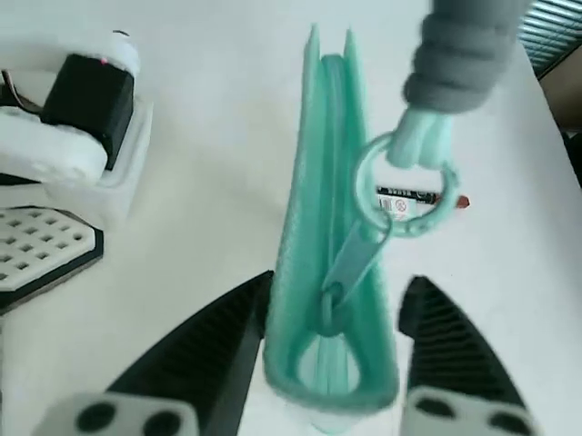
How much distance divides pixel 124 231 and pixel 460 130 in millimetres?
328

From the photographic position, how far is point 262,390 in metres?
0.268

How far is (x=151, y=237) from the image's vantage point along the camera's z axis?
0.886ft

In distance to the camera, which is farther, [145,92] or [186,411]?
[145,92]

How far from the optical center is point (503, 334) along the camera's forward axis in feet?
1.162

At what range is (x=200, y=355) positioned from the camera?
93 mm

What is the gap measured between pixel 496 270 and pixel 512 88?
227 millimetres

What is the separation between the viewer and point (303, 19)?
382 millimetres

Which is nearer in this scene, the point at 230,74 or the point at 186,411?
the point at 186,411

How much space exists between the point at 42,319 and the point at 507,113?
0.467 metres

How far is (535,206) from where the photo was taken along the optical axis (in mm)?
422

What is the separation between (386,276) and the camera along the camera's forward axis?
12.97 inches

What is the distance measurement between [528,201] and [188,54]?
0.354 meters

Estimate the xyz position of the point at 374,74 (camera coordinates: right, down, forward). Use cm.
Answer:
(7.1, -13.9, 39.4)

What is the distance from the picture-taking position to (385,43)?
414mm

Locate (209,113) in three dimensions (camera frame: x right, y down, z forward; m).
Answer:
(-0.069, -0.080, 0.314)

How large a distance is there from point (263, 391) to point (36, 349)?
0.442 ft

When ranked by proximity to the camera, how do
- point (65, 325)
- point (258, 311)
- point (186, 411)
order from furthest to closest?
point (65, 325) > point (258, 311) > point (186, 411)

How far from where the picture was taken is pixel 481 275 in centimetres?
36.6

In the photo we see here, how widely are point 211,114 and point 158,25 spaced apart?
8.3cm

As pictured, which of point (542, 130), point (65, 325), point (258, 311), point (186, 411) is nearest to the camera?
point (186, 411)

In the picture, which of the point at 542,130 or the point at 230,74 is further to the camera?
the point at 542,130

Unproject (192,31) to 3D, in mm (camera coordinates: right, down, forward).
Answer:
(-87, -151, 332)
